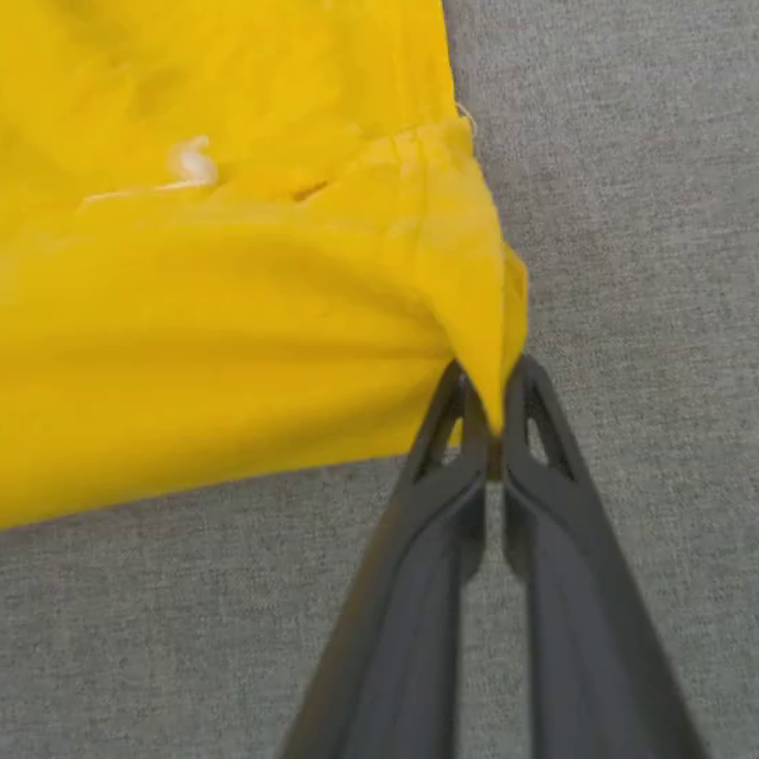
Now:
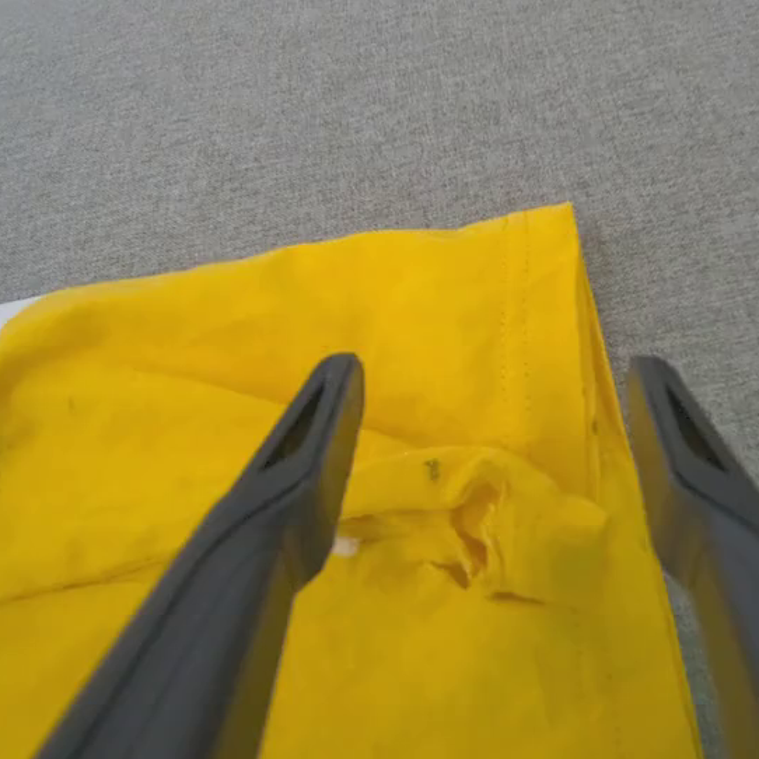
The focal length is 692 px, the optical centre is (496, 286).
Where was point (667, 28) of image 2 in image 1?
[639, 13]
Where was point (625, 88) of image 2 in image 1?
[593, 76]
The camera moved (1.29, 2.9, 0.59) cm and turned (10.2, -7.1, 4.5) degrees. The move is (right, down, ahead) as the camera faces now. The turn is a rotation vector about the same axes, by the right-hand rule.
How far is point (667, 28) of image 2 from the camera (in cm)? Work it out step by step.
In image 1: (639, 13)
Lens distortion: small
With the camera's turn undone = (639, 13) rotated by (-10.2, 7.1, -4.5) degrees = (704, 128)
Parallax in y = 128 - 28 = 100 px
Pixels from centre = 128 - 286 = -158 px
Depth = (focal length * move down - pixels from centre * move ahead) / parallax = (692 * 2.9 - (-158) * 0.59) / 100 = (2006.8 - (-93.22)) / 100 = 2100.02 / 100 = 21.0 cm
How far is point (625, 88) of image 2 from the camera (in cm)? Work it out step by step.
In image 1: (593, 76)
Lens distortion: small
With the camera's turn undone = (593, 76) rotated by (-10.2, 7.1, -4.5) degrees = (665, 192)
Parallax in y = 192 - 88 = 104 px
Pixels from centre = 192 - 286 = -94 px
Depth = (focal length * move down - pixels from centre * move ahead) / parallax = (692 * 2.9 - (-94) * 0.59) / 104 = (2006.8 - (-55.46)) / 104 = 2062.26 / 104 = 19.8 cm
